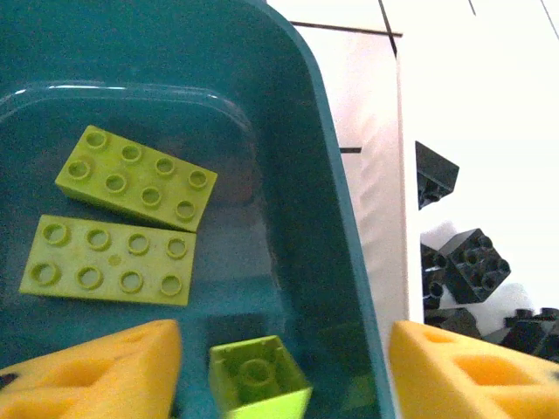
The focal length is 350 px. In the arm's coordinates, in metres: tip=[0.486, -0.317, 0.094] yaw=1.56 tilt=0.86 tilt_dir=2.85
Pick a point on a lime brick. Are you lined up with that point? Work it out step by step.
Lime brick: pixel (111, 172)
Going straight down, the gripper lands at: (239, 337)
Error right in the picture ≈ -0.061 m
Error up in the picture ≈ 0.069 m
Picture right, in the arm's axes = (cos(yaw), sin(yaw)) = (cos(1.56), sin(1.56)) = (0.011, 1.000)
Picture up, in the arm's axes = (-sin(yaw), cos(yaw)) = (-1.000, 0.011)
Move = error right × picture right + error up × picture up = -0.061 × (0.011, 1.000) + 0.069 × (-1.000, 0.011) = (-0.070, -0.060) m
New position = tip + move = (0.486, -0.317) + (-0.070, -0.060) = (0.416, -0.377) m
Length of the move = √((-0.070)² + (-0.060)²) = 0.092 m
Lined up (within 0.02 m)? 0.092 ≥ 0.02, so no
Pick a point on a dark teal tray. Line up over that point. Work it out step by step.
Dark teal tray: pixel (210, 82)
Going straight down, the gripper lands at: (239, 337)
Error right in the picture ≈ -0.020 m
Error up in the picture ≈ 0.132 m
Picture right, in the arm's axes = (cos(yaw), sin(yaw)) = (cos(1.56), sin(1.56)) = (0.011, 1.000)
Picture up, in the arm's axes = (-sin(yaw), cos(yaw)) = (-1.000, 0.011)
Move = error right × picture right + error up × picture up = -0.020 × (0.011, 1.000) + 0.132 × (-1.000, 0.011) = (-0.132, -0.019) m
New position = tip + move = (0.486, -0.317) + (-0.132, -0.019) = (0.354, -0.336) m
Length of the move = √((-0.132)² + (-0.019)²) = 0.133 m
Lined up to begin with (within 0.02 m)? 0.133 ≥ 0.02, so no
